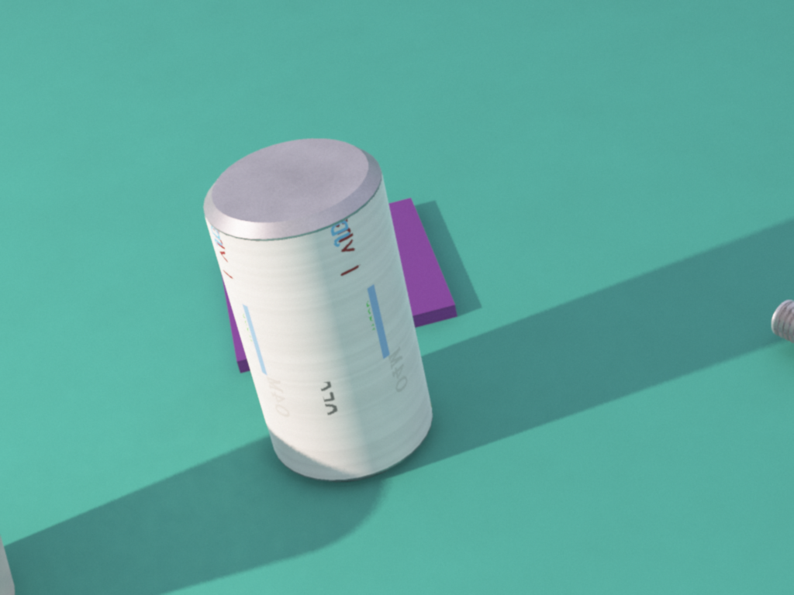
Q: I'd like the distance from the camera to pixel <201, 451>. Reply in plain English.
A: Pixel <201, 451> sits about 61.0 cm away.
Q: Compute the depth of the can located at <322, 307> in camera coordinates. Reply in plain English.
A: Around 52.6 cm.
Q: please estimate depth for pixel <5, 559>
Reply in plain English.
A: That's 55.1 cm.
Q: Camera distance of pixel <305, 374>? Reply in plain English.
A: About 54.3 cm.
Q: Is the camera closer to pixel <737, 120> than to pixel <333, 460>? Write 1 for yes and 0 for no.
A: 0
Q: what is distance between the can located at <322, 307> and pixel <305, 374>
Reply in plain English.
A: 3.1 cm
